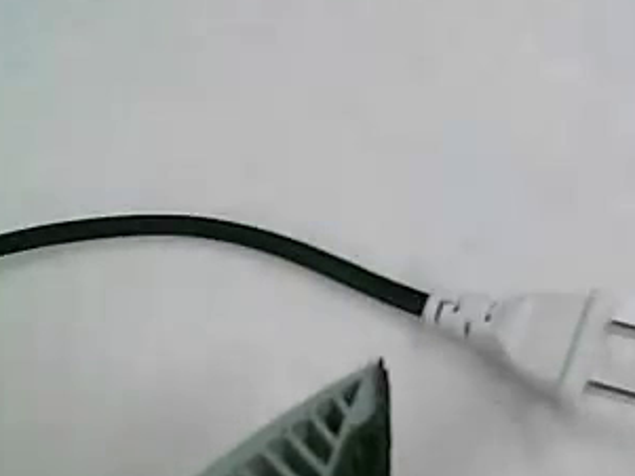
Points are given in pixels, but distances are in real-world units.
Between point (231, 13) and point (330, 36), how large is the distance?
3.1cm

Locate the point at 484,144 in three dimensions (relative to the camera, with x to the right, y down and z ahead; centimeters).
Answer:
(3.9, -2.2, 22.1)

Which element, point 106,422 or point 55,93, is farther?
point 55,93

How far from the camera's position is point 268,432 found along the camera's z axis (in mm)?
110

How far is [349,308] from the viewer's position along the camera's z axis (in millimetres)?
215

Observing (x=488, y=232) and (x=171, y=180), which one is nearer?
(x=488, y=232)

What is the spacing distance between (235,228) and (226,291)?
0.049ft

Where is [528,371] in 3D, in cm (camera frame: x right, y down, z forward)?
(4.2, 2.7, 18.5)

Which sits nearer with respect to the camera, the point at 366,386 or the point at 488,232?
the point at 366,386

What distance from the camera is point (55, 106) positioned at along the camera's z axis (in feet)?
0.884

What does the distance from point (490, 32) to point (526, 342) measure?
0.086 m

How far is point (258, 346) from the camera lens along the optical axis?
21.9 centimetres

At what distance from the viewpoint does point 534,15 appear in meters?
0.231

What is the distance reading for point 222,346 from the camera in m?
0.222

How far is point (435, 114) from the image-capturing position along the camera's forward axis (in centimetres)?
22.9

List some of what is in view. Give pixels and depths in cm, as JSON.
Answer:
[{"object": "loose two-prong plug", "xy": [549, 331], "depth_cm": 18.6}]

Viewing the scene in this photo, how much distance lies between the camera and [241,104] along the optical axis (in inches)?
9.82

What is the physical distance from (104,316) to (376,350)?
0.068 m
